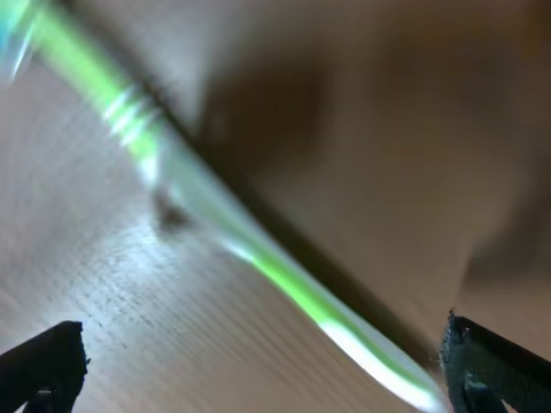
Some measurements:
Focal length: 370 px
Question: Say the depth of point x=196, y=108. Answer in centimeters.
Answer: about 8.8 cm

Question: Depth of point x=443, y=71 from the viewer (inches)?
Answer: about 3.1 in

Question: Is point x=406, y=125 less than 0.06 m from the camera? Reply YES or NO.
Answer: NO

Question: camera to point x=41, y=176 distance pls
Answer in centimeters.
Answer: about 10.2 cm

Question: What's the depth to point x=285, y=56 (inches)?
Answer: about 3.2 in

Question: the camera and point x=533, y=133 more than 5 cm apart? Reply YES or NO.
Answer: YES

